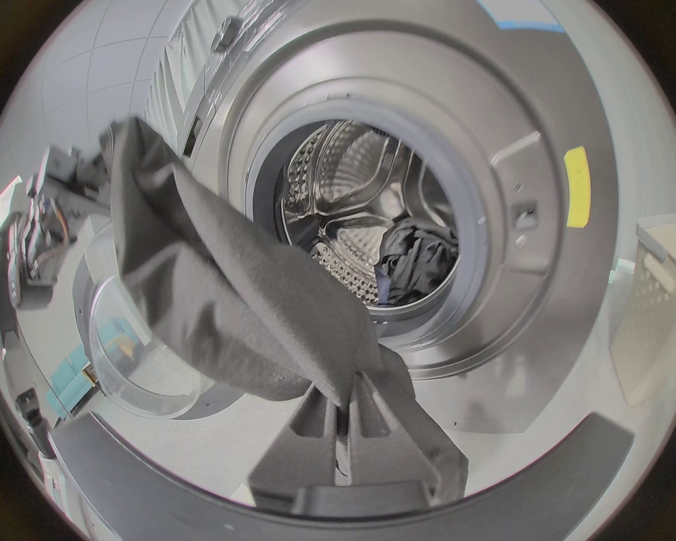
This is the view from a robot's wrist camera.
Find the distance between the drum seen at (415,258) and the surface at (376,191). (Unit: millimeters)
205 millimetres
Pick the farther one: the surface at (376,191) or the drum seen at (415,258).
The surface at (376,191)
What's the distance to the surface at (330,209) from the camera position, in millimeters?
540 millimetres
